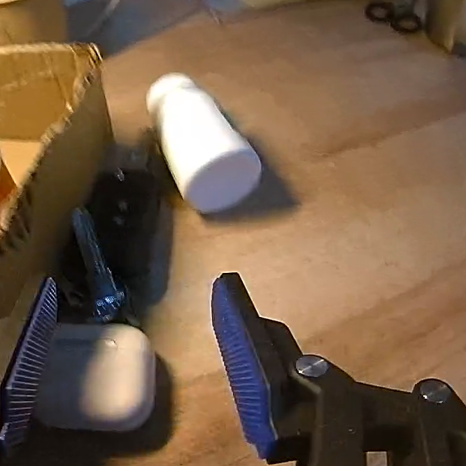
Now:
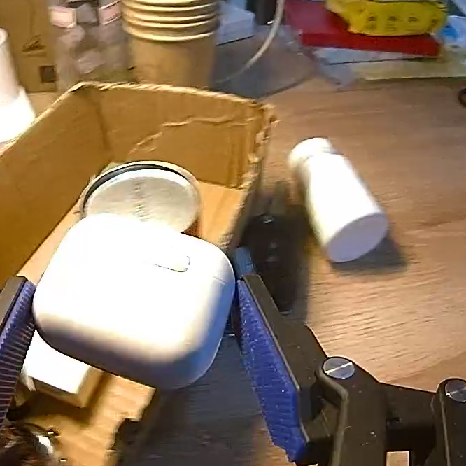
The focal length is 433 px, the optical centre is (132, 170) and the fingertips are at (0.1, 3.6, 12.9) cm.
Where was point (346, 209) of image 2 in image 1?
[203, 151]
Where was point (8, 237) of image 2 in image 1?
out of view
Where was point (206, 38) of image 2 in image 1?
out of view
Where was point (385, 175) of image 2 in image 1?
[278, 105]
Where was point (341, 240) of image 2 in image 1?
[200, 185]
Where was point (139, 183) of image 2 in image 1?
out of view
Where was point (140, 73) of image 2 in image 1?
out of view
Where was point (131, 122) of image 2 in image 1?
out of view
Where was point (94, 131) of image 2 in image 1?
out of view
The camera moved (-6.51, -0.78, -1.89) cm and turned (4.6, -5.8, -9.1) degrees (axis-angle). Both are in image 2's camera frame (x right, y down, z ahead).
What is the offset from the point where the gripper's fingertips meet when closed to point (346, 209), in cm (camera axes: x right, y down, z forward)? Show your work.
Match in image 1: (203, 151)
Lens distortion: too large to triangulate
Depth by eye ≈ 21.4 cm
Right of the camera ≈ 11.6 cm
Down from the camera ≈ 2.2 cm
Offset = (right, down, depth) - fingertips = (11.6, 2.2, 21.4) - (0.1, 3.6, 12.9) = (11.5, -1.4, 8.5) cm
Between the fingers? no
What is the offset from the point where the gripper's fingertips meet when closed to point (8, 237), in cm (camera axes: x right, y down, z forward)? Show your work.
Match in image 1: out of view, so can't triangulate
Depth by eye ≈ 23.4 cm
Right of the camera ≈ -6.9 cm
Down from the camera ≈ 3.8 cm
Offset = (right, down, depth) - fingertips = (-6.9, 3.8, 23.4) - (0.1, 3.6, 12.9) = (-7.0, 0.2, 10.5) cm
Between the fingers? no
